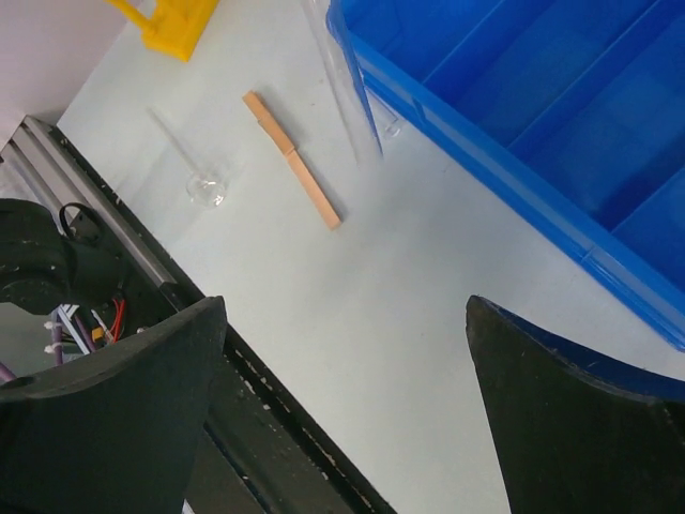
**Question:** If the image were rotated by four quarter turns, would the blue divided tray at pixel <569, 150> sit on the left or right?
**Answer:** right

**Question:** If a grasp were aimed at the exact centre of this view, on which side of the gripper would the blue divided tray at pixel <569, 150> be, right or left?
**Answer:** right

